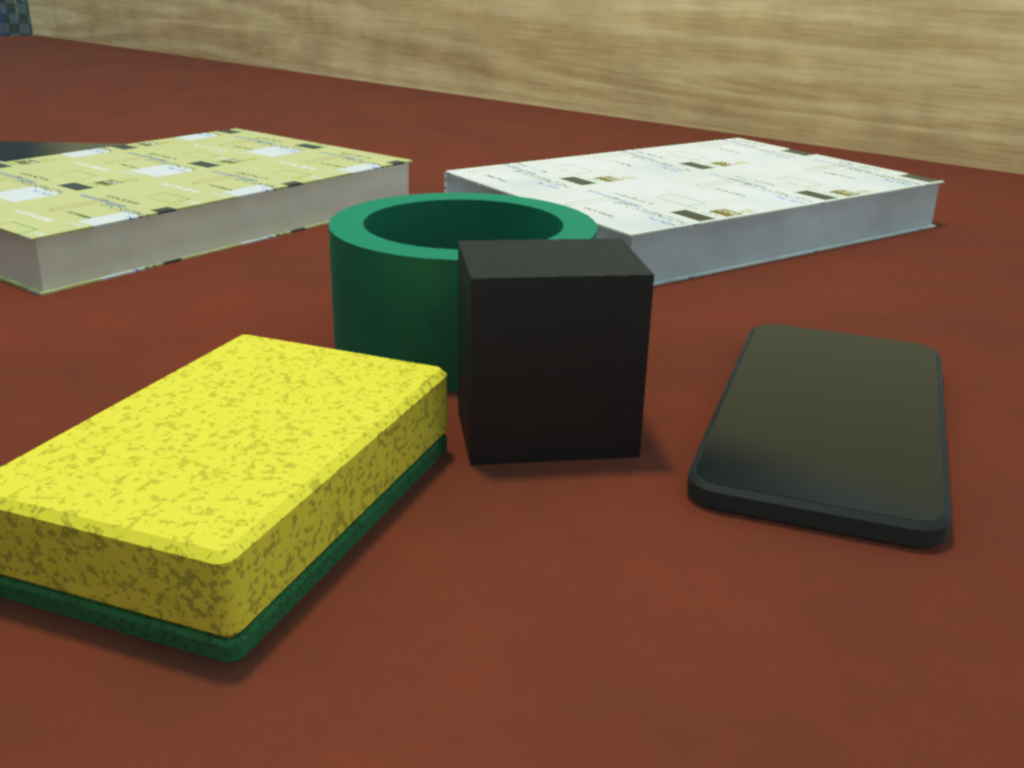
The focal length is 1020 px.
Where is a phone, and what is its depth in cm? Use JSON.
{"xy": [831, 437], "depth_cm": 31.3}
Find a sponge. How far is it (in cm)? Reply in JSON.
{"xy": [217, 491], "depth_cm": 23.4}
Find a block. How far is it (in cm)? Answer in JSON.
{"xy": [552, 349], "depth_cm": 29.7}
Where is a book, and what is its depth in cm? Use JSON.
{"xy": [173, 202], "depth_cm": 49.9}
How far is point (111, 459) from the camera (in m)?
0.247
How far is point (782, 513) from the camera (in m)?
0.278
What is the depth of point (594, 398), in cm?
30.5
